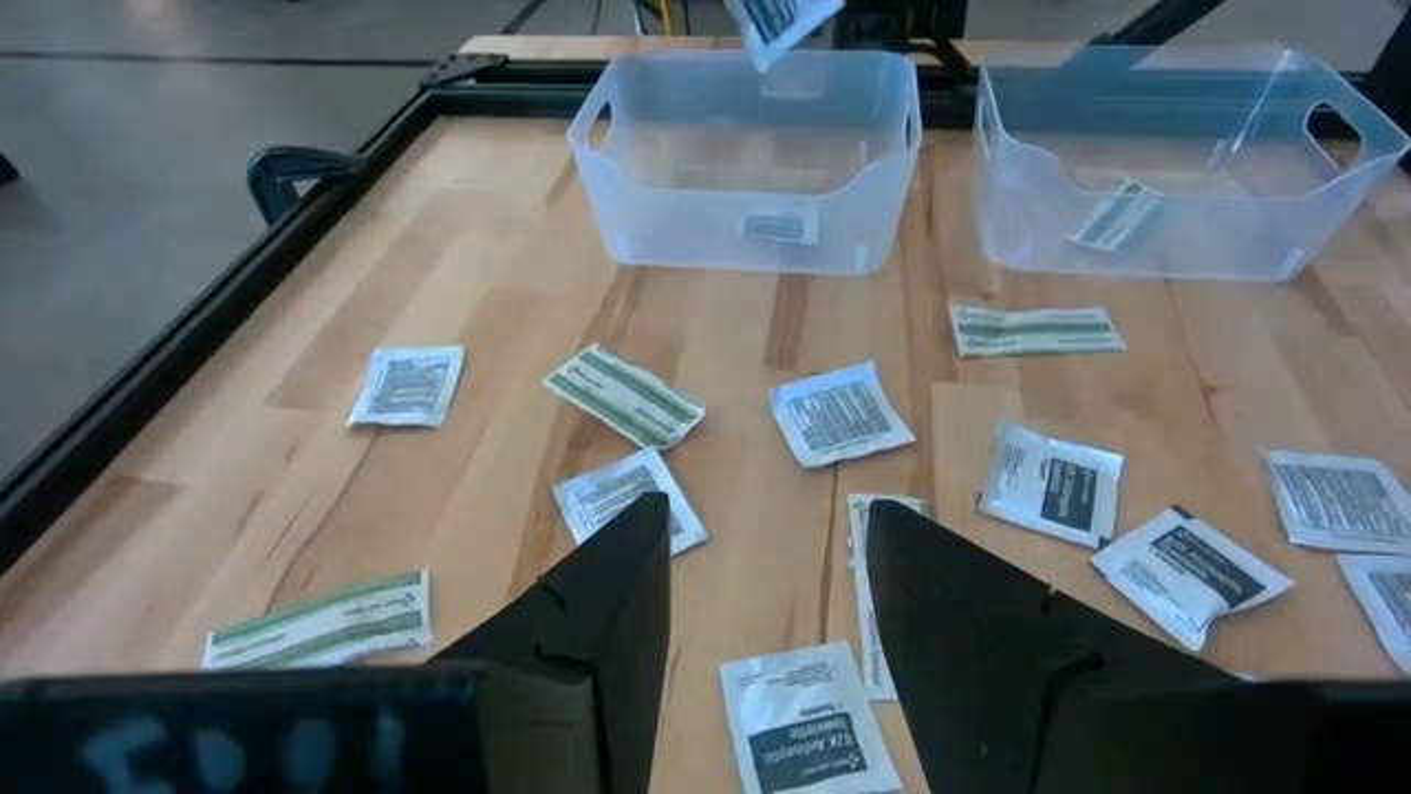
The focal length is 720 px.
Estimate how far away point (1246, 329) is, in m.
0.379
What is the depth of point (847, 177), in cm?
49.9
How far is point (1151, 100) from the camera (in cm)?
48.8
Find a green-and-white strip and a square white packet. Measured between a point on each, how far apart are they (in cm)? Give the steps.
Green-and-white strip: at (369, 618), depth ≈ 28.9 cm
Square white packet: at (805, 735), depth ≈ 24.9 cm
Gap in the image plane ≈ 17.5 cm
Depth gap = 28.9 - 24.9 = 4.0 cm
Straight-line distance = sqrt(gap in the image plane^2 + depth gap^2) = sqrt(17.5^2 + 4.0^2) = 18.0 cm
